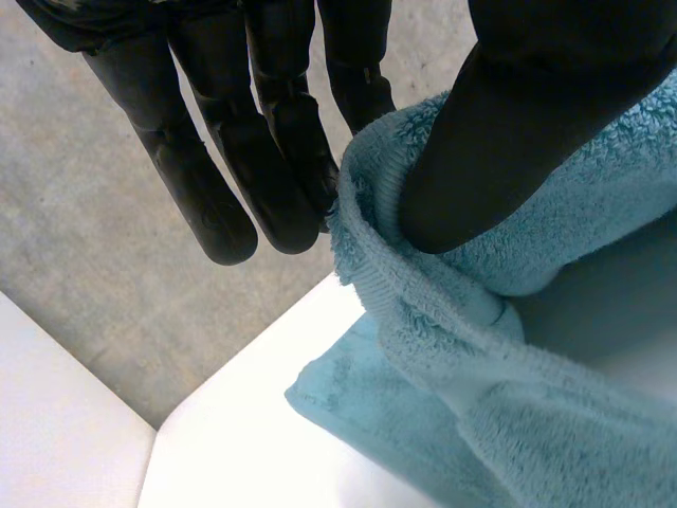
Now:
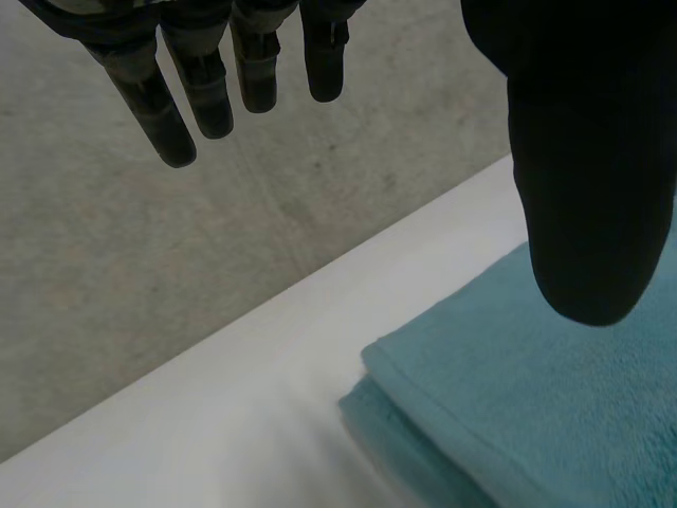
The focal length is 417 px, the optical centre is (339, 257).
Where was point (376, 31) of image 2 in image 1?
out of view
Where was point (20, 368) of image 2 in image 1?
[200, 308]
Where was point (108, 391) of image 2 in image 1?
[268, 319]
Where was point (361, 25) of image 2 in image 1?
out of view
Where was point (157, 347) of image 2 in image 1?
[300, 278]
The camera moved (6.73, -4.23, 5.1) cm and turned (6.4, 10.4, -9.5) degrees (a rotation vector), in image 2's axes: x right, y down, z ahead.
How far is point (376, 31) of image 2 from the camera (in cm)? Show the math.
Match in image 1: out of view, so can't triangulate
Depth by eye ≈ 70.6 cm
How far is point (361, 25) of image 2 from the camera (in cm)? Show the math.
Match in image 1: out of view, so can't triangulate
Depth by eye ≈ 69.3 cm
